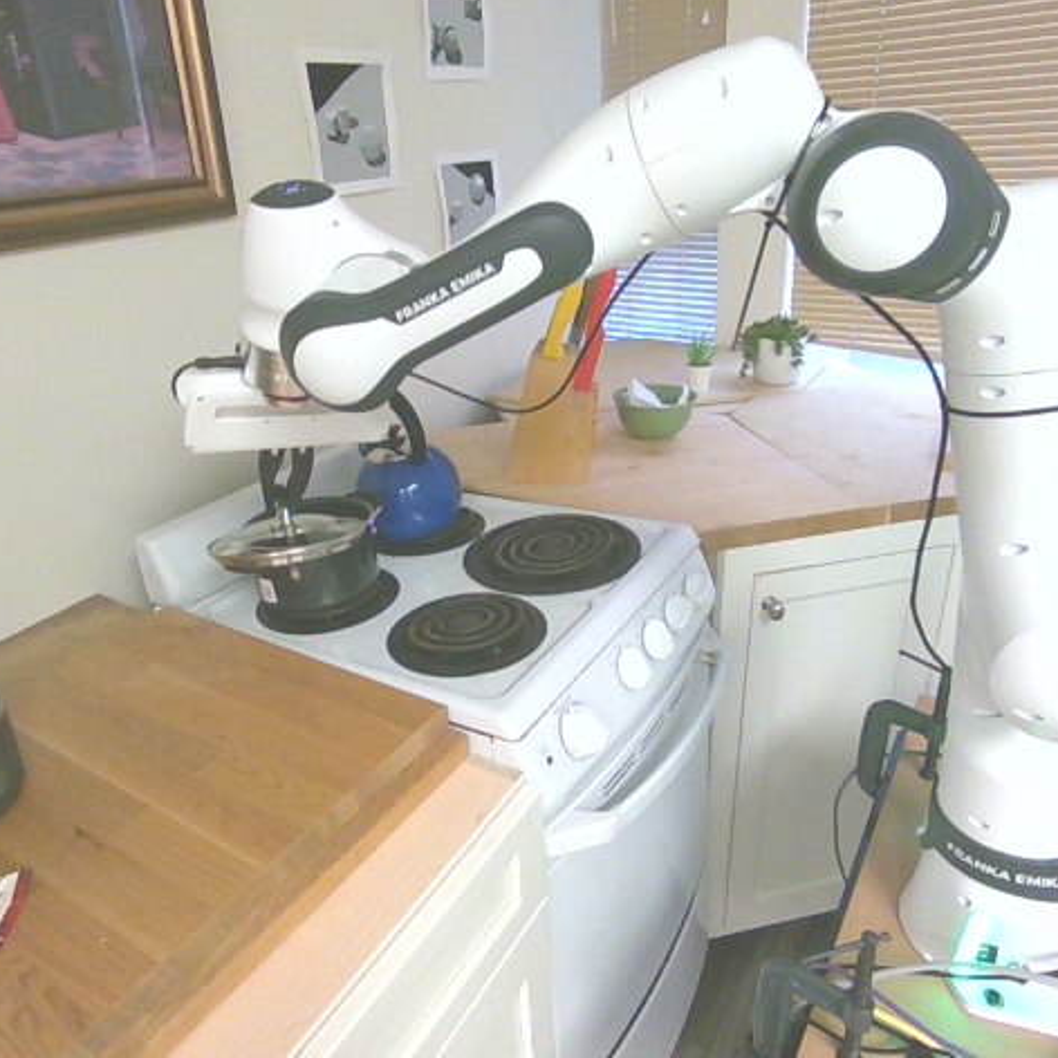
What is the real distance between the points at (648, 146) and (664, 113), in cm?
2.2
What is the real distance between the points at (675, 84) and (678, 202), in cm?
7.4
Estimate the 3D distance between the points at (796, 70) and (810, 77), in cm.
1.1
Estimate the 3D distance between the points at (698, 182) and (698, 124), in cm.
3.6
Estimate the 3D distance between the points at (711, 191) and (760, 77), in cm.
7.2
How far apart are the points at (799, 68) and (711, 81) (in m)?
0.053
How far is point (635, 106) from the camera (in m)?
0.599
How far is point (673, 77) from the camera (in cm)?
59.1
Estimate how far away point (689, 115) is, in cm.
57.6
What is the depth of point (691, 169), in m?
0.586
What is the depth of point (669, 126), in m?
0.583
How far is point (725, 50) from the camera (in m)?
0.581
